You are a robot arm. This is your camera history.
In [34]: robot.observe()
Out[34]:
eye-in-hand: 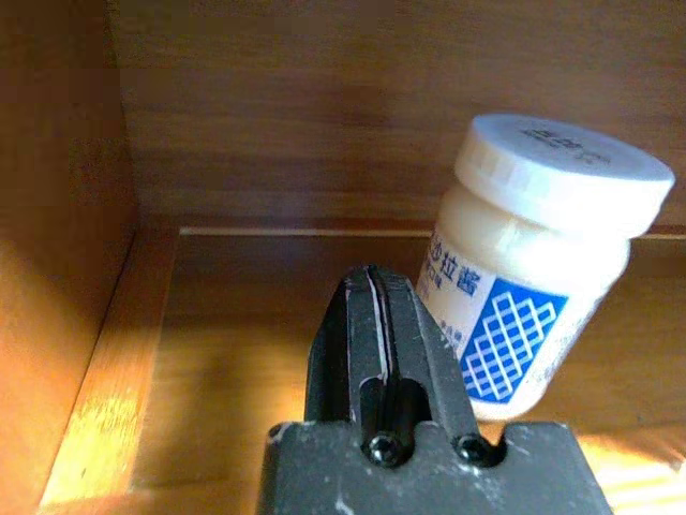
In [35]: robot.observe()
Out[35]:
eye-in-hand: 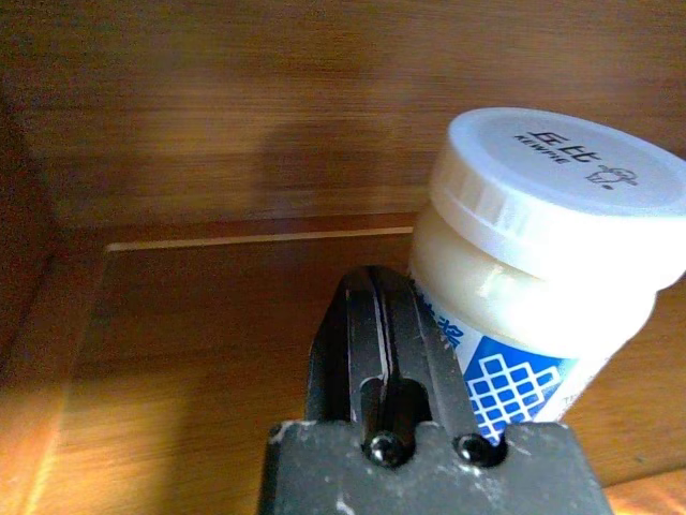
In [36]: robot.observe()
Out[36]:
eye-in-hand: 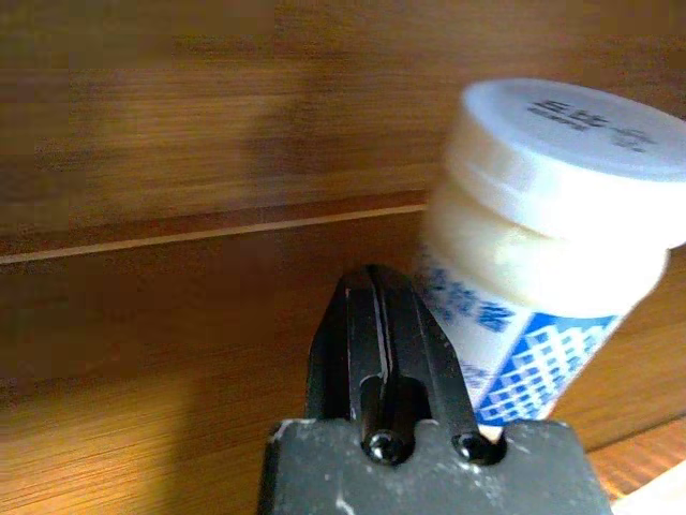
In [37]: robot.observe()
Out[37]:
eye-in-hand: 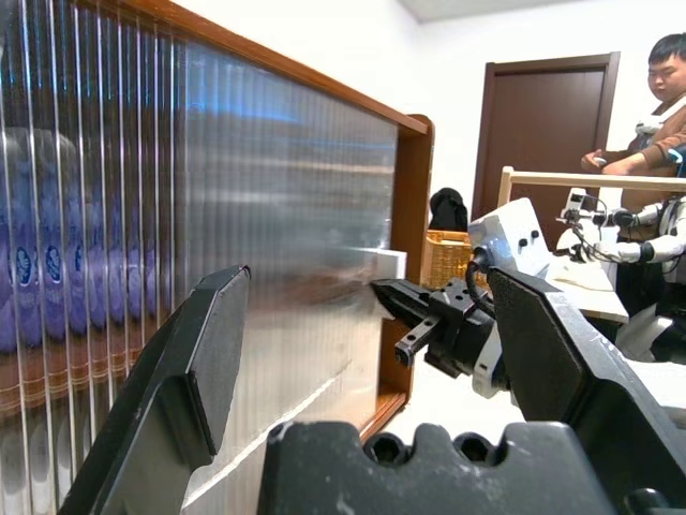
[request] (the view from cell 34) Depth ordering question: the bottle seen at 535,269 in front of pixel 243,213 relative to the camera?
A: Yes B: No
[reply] A
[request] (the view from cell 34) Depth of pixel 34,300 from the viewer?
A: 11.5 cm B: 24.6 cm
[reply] A
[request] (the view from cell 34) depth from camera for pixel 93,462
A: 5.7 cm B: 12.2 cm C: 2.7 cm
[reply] B
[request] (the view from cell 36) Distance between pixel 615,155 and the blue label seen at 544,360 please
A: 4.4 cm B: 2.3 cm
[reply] A
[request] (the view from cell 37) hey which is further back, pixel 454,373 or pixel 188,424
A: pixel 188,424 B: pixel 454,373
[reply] B
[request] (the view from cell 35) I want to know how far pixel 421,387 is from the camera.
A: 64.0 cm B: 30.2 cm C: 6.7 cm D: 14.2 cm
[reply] C
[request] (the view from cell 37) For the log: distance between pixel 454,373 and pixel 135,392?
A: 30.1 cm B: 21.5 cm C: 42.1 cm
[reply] A
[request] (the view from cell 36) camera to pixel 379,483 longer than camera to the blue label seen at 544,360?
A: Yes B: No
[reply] B
